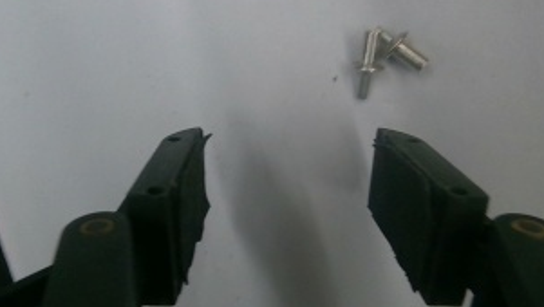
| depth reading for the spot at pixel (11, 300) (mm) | 63 |
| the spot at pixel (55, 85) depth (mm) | 125 |
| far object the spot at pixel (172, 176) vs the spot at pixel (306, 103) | spot at pixel (306, 103) |
